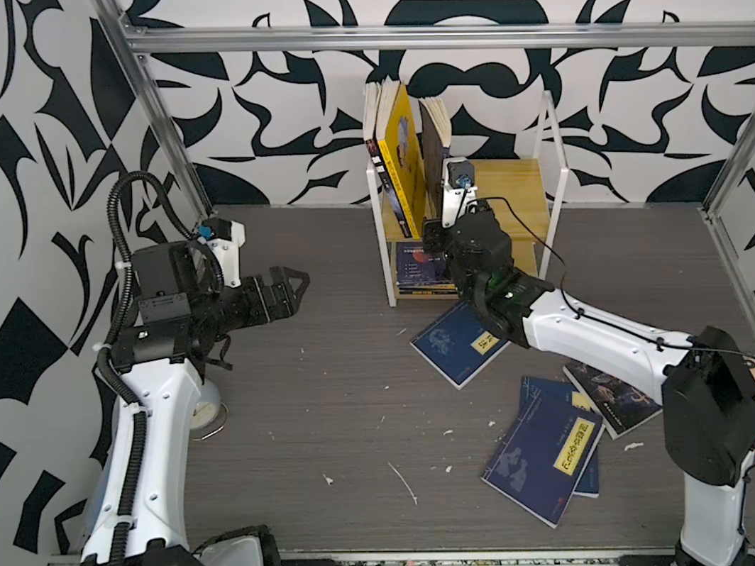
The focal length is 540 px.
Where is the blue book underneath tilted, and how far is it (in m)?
(564, 394), 0.937 m
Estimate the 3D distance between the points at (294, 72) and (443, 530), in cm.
84.8
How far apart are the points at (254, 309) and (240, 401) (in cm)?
34.2
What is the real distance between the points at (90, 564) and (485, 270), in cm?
45.6
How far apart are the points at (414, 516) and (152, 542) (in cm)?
49.4
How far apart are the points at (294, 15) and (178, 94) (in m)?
0.295
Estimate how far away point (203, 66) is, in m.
1.024
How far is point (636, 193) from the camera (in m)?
1.271
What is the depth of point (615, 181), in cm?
124.6
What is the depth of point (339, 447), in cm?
88.6
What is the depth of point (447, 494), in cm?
84.0
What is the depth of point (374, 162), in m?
0.781
